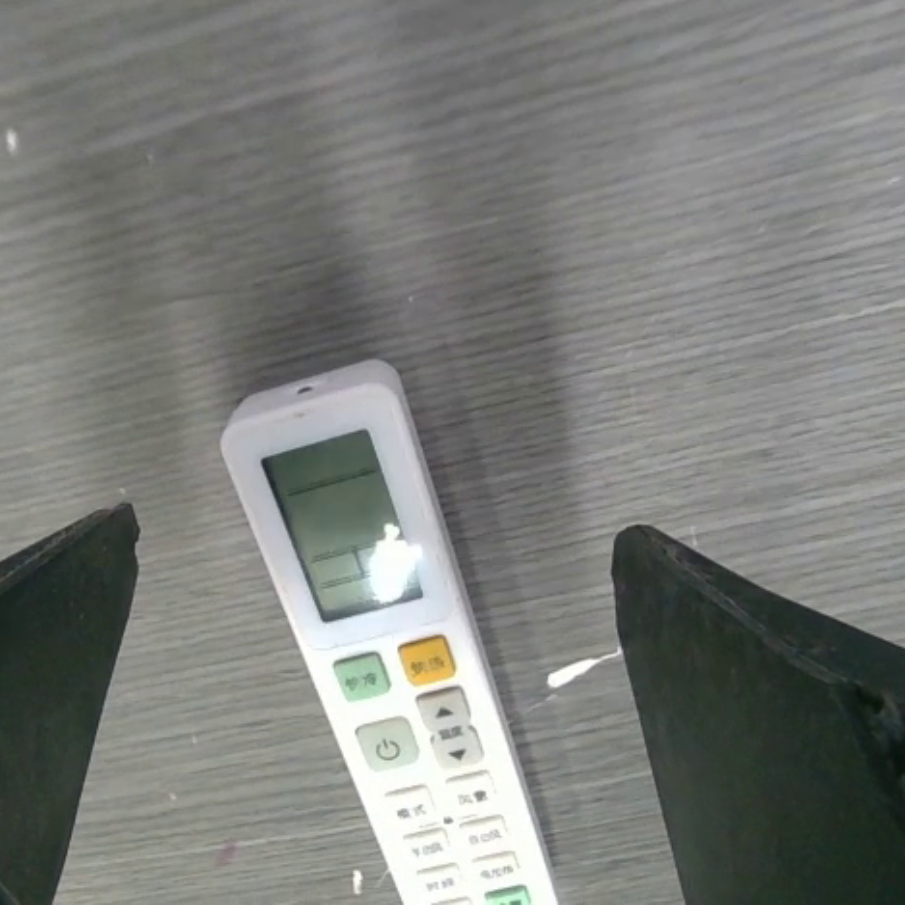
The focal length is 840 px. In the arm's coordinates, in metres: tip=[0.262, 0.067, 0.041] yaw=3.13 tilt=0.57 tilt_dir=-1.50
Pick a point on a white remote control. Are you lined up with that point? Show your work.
White remote control: at (323, 450)
Where the gripper would land: (374, 509)
Offset right in the picture: about -0.009 m
Offset up in the picture: about 0.012 m
Picture right, in the arm's axes = (cos(yaw), sin(yaw)) = (cos(3.13), sin(3.13)) = (-1.000, 0.012)
Picture up, in the arm's axes = (-sin(yaw), cos(yaw)) = (-0.012, -1.000)
Move = offset right * picture right + offset up * picture up = -0.009 * (-1.000, 0.012) + 0.012 * (-0.012, -1.000) = (0.009, -0.012) m
Goal = tip + move = (0.262, 0.067) + (0.009, -0.012) = (0.271, 0.055) m
Distance to move = sqrt(0.009^2 + (-0.012)^2) = 0.015 m
Lined up (within 0.02 m)? 0.015 < 0.02, so yes
